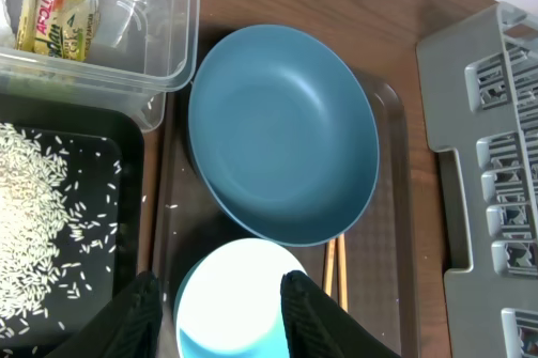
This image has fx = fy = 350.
Please say if the brown tray at (196, 229) is on the left or right of the tool.
(1) right
(2) left
=> 2
Give the straight-line distance between the light blue bowl at (281, 122) and the tool tip.
(1) 44.1 centimetres
(2) 28.5 centimetres
=> 2
What about the black tray at (81, 124), within 30 centimetres of the jaw tips?
(1) No
(2) Yes
=> 2
How far forward is the brown tray at (196, 229), measured from the fingertips along where the gripper points?
(1) 8.7 centimetres
(2) 17.9 centimetres
=> 2
